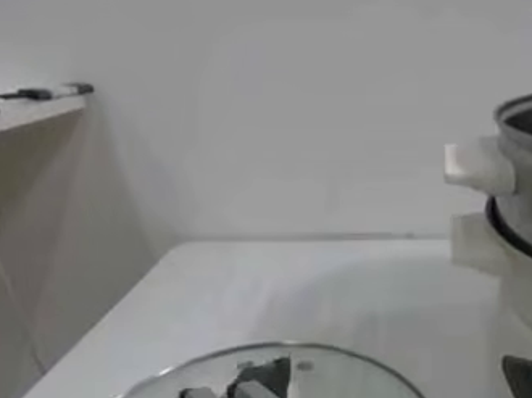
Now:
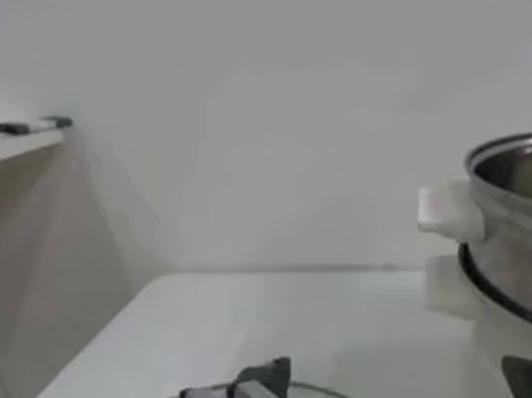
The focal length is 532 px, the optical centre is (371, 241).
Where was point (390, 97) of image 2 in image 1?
[413, 59]
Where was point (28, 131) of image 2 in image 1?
[50, 97]
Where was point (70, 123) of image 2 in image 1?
[91, 89]
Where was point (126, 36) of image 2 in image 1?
out of view
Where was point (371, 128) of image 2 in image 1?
[393, 91]
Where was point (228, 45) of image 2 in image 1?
[248, 7]
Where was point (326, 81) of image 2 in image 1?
[347, 43]
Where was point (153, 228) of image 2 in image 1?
[175, 195]
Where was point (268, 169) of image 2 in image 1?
[289, 135]
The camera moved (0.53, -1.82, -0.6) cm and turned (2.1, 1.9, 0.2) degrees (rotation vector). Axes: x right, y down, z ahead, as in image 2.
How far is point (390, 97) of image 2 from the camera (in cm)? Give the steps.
In image 1: (413, 59)
Lens distortion: small
With the camera's turn undone = (413, 59) rotated by (-2.1, -1.9, -0.2) degrees = (394, 81)
Disparity in y = 81 - 97 = -16 px
Pixels from centre = 81 - 241 = -160 px
Depth = (focal length * move down - pixels from centre * move ahead) / disparity = (532 * (-1.82) - (-160) * (-0.6)) / (-16) = (-968.24 - 96) / (-16) = -1064.24 / (-16) = 66.5 cm
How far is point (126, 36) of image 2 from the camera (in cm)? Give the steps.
In image 1: out of view, so can't triangulate
Depth by eye: about 64.1 cm
